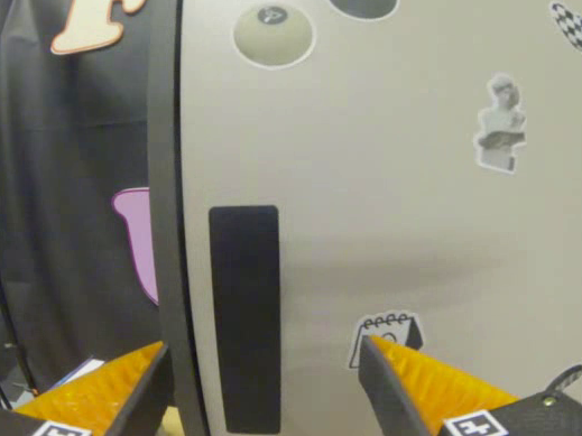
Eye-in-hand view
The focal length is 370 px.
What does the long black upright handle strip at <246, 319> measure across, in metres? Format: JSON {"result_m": 0.035}
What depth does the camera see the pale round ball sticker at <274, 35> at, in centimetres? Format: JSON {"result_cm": 17.7}
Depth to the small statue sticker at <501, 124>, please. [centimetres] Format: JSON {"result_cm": 17.6}
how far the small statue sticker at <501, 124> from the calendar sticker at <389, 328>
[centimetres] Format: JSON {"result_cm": 14.7}
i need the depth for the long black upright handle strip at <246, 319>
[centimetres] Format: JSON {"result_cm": 18.6}
